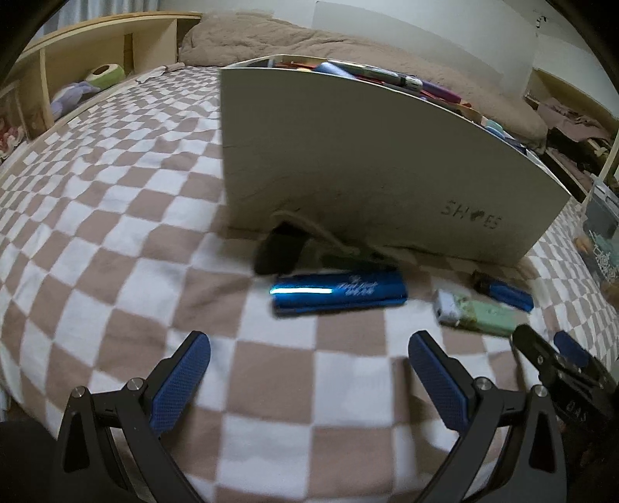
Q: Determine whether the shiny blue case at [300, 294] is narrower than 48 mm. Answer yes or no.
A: yes
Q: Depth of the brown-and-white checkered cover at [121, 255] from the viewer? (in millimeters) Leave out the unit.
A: 123
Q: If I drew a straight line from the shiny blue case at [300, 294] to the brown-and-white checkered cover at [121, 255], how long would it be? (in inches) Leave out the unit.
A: 5
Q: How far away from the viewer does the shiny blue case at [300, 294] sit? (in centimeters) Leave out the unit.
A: 12
